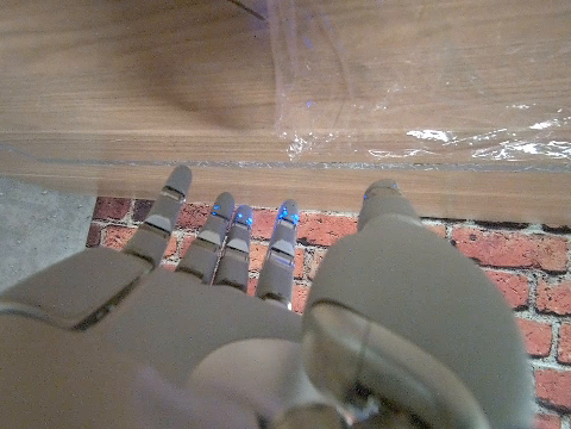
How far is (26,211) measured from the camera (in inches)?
20.28

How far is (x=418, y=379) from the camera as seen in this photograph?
4.4 cm

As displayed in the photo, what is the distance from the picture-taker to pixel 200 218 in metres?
0.538

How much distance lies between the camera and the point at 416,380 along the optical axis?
44mm

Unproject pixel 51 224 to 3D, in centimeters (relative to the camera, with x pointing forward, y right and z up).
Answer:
(51.6, -50.7, -2.0)

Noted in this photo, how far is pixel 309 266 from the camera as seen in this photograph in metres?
0.535

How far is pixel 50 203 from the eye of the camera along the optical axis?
52.0 centimetres

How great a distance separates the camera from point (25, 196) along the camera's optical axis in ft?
1.698

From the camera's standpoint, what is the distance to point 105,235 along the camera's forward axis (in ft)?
1.717

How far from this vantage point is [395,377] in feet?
0.144
